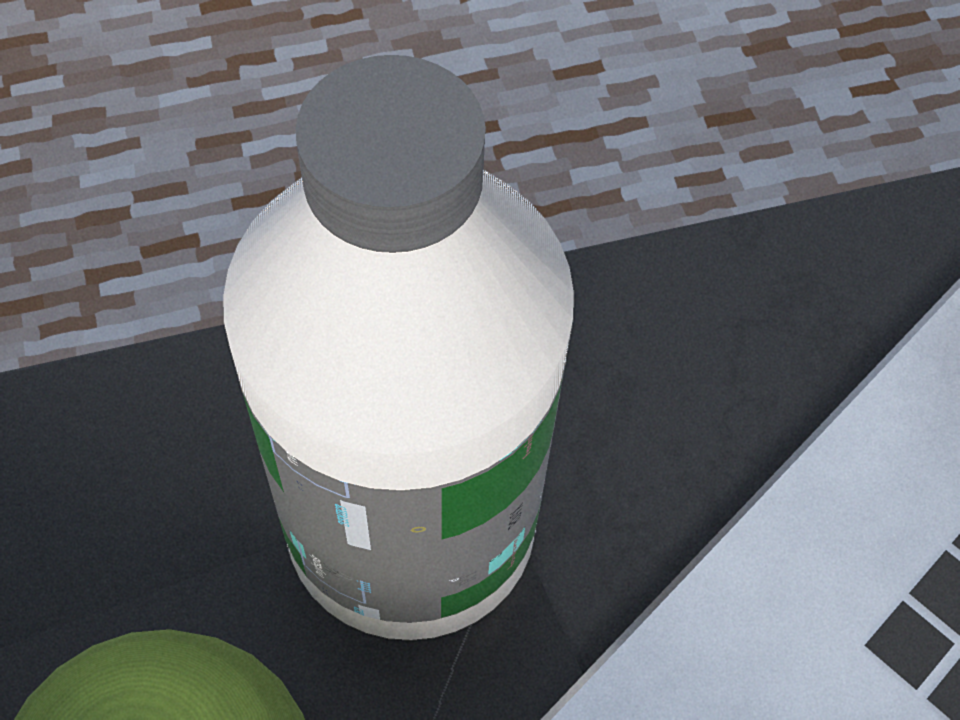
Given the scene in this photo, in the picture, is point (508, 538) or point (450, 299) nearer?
point (450, 299)

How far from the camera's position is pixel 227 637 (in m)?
0.344

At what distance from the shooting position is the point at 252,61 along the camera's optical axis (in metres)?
1.251

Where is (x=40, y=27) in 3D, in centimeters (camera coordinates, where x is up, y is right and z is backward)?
(31.3, -41.3, -126.4)

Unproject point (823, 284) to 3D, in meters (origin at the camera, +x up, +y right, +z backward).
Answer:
(0.023, 0.102, -0.400)

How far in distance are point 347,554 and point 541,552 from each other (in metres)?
0.079

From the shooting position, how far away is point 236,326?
249 mm

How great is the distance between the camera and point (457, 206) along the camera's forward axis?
0.700 ft

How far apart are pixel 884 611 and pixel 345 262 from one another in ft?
0.616

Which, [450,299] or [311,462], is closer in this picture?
[450,299]

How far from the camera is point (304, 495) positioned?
0.276m

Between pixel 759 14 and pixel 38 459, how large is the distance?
1.069 m

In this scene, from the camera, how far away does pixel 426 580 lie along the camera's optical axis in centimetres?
30.5

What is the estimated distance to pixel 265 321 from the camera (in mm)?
241

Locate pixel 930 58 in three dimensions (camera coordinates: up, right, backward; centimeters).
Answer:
(28.6, 42.7, -127.5)

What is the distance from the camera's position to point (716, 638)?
33.5 cm

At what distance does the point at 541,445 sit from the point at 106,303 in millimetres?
910

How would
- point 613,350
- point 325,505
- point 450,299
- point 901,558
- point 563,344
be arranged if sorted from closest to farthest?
point 450,299
point 563,344
point 325,505
point 901,558
point 613,350

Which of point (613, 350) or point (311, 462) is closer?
point (311, 462)

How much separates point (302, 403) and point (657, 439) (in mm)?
157

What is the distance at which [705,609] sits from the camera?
33.9 centimetres

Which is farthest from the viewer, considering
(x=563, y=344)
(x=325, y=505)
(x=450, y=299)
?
(x=325, y=505)

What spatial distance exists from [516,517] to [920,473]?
0.123 meters
